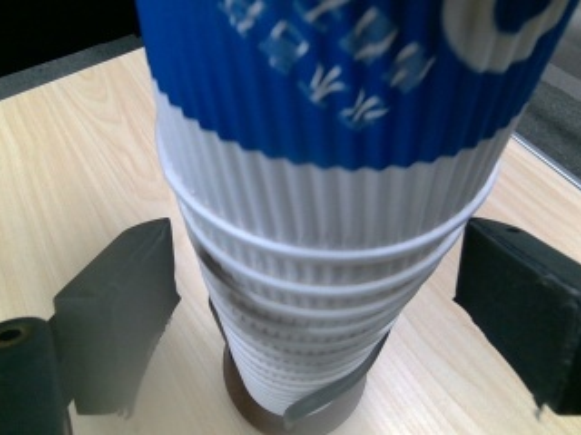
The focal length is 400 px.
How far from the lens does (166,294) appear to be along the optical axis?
0.090 meters

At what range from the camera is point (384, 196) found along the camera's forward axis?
0.227 feet

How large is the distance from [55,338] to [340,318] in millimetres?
64

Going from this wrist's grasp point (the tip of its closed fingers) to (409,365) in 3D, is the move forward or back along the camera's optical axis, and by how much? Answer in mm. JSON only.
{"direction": "forward", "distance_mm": 195}

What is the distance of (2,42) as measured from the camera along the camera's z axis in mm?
1314

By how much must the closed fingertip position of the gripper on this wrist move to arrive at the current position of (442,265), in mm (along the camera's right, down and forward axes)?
(128, 36, 239)

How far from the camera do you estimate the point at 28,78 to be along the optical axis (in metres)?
1.386

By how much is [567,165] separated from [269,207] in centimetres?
147.5

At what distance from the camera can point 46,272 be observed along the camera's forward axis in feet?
1.119

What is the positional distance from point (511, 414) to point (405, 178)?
0.305 meters

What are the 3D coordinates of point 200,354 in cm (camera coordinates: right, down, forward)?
(-7.0, 10.7, 30.7)

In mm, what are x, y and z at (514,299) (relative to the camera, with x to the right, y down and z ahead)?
(45, 17, 80)

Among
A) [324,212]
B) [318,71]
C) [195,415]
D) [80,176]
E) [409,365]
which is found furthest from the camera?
[80,176]

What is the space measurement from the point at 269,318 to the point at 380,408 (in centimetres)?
22.6

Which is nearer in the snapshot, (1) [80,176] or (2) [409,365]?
(2) [409,365]

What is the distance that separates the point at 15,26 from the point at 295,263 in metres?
1.676

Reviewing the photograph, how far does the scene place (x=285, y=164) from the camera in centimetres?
6.4

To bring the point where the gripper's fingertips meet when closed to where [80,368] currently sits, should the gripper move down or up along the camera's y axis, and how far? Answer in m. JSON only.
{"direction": "down", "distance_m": 0.020}

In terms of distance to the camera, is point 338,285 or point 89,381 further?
point 338,285

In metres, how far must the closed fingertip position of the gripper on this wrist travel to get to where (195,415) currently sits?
0.233

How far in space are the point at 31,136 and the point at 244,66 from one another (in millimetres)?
467

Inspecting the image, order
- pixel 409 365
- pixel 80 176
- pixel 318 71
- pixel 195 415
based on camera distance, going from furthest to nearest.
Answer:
1. pixel 80 176
2. pixel 409 365
3. pixel 195 415
4. pixel 318 71

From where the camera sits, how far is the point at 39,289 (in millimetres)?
333

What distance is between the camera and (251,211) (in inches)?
2.99

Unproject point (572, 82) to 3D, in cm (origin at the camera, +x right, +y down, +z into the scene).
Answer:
(104.5, -50.1, 147.4)

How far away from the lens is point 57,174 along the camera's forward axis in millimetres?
397
